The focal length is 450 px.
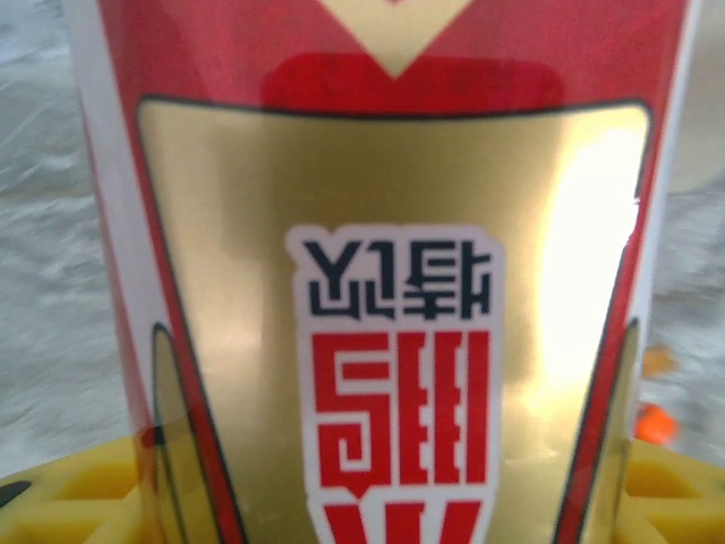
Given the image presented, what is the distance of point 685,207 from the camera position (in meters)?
0.44

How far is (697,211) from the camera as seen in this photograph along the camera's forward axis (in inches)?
17.49

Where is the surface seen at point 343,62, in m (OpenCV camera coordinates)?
(-0.003, -0.024, 0.050)

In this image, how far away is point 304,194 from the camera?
5.2cm

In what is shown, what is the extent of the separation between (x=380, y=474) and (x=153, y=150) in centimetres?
4.8

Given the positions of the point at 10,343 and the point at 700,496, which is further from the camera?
the point at 10,343

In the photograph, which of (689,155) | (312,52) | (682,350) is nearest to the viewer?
(312,52)

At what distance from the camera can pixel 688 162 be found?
0.40 meters

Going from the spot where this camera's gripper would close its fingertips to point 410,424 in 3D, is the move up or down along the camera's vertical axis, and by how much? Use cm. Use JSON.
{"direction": "up", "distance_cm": 1.6}

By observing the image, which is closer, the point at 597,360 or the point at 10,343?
the point at 597,360

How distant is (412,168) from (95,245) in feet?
1.10

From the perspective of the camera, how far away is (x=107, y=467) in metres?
0.07

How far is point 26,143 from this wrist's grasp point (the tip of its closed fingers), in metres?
0.39

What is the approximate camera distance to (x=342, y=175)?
2.04 inches

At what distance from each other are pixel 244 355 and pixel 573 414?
4.2 cm

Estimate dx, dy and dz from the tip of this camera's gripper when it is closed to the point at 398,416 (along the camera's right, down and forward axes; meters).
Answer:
(0.002, -0.017, -0.039)

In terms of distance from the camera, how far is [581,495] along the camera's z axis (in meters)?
0.05

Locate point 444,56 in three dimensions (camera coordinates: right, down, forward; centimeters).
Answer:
(0.9, -2.5, 5.1)

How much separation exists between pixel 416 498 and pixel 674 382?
0.39m

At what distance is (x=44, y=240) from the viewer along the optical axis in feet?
1.03

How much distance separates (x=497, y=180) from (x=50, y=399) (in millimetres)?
317

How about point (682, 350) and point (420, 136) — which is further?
point (682, 350)

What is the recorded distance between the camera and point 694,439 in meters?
0.34

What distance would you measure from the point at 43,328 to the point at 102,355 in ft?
0.14

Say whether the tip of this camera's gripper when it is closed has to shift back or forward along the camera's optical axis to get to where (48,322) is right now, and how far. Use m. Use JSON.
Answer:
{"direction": "forward", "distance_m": 0.198}

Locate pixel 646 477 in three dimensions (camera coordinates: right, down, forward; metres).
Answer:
(0.040, 0.030, 0.064)

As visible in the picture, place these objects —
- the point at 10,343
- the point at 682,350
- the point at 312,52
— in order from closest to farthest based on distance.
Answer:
1. the point at 312,52
2. the point at 10,343
3. the point at 682,350
